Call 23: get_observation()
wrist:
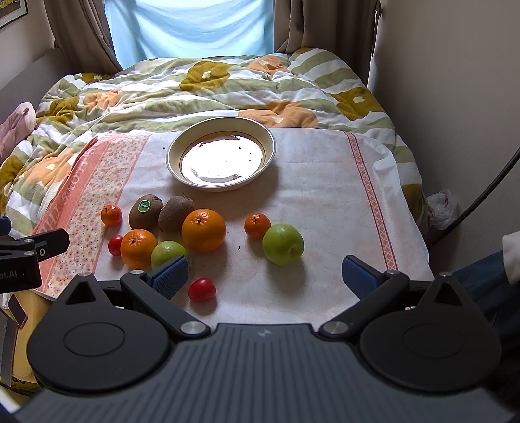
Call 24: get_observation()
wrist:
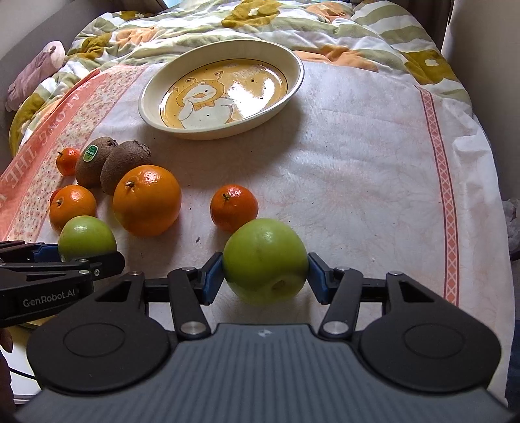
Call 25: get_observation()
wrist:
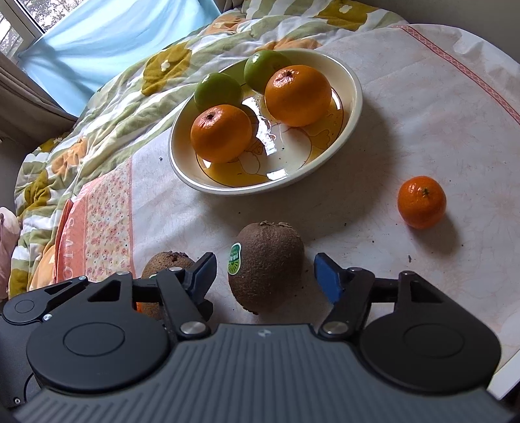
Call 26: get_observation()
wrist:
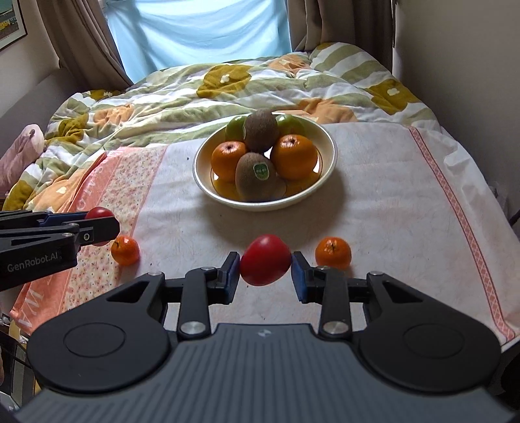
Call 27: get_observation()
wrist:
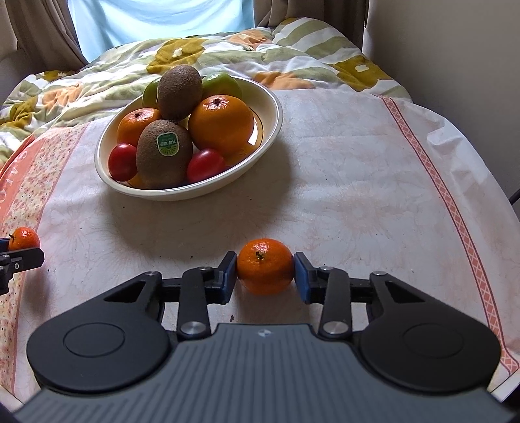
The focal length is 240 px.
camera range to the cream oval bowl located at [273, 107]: 24 centimeters
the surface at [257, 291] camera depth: 13 centimeters
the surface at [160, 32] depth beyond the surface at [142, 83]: 42 centimeters
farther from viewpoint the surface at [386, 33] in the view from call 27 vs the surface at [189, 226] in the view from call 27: the surface at [386, 33] in the view from call 27
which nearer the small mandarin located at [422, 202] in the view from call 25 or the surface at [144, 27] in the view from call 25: the small mandarin located at [422, 202] in the view from call 25
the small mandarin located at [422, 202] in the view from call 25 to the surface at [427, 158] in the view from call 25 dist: 7 centimeters
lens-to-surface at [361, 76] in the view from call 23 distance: 133 centimeters
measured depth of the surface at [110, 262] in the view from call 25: 24 centimeters
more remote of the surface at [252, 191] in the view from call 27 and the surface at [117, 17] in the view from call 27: the surface at [117, 17] in the view from call 27
